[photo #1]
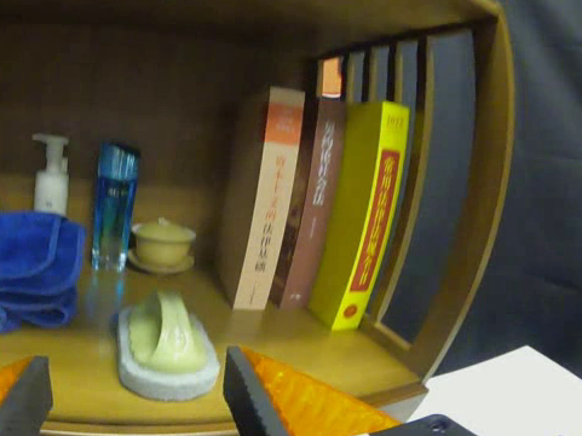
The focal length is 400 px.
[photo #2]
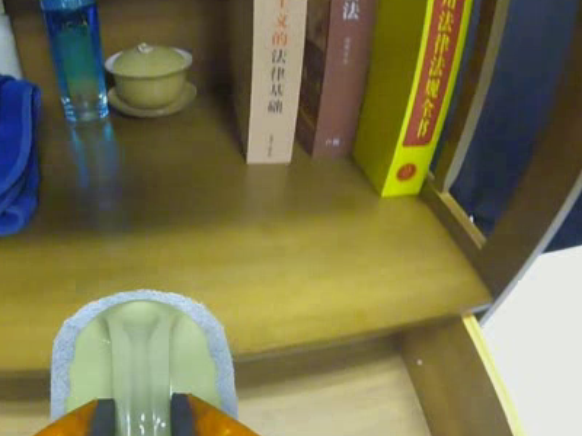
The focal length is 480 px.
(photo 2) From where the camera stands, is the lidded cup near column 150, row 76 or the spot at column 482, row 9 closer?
It's the spot at column 482, row 9.
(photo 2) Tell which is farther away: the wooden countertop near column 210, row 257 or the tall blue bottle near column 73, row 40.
The tall blue bottle is more distant.
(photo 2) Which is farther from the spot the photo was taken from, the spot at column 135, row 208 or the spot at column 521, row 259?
The more distant is the spot at column 135, row 208.
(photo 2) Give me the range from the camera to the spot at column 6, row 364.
Maybe 22.9 cm.
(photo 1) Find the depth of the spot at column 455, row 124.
Depth: 98.2 cm.
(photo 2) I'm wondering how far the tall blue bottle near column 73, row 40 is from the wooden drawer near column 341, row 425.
approx 45.7 cm
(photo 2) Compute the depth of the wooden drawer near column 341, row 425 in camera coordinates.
Somewhere near 36.4 cm.
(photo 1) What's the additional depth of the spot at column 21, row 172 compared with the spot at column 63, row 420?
Around 24.5 cm, I think.
